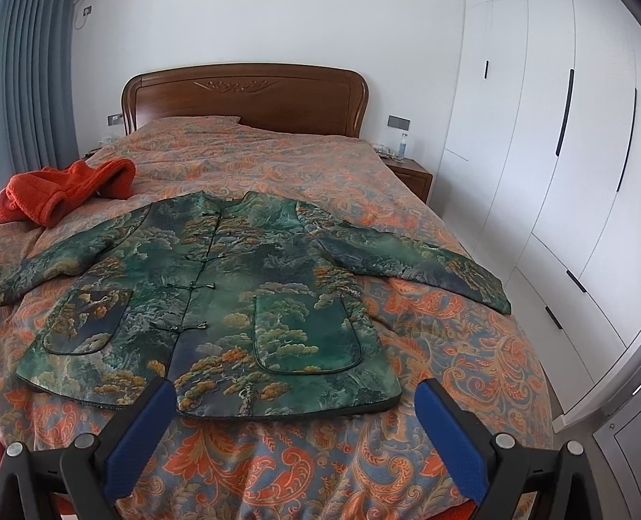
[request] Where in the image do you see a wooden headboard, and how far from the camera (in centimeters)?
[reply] (243, 97), 177 cm
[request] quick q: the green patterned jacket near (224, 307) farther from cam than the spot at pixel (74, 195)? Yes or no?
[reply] no
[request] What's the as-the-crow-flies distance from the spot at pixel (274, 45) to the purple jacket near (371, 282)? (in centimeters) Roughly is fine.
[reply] no purple jacket in view
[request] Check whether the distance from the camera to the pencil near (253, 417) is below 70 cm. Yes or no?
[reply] not in frame
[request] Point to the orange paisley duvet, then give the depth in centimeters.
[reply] (465, 344), 41 cm
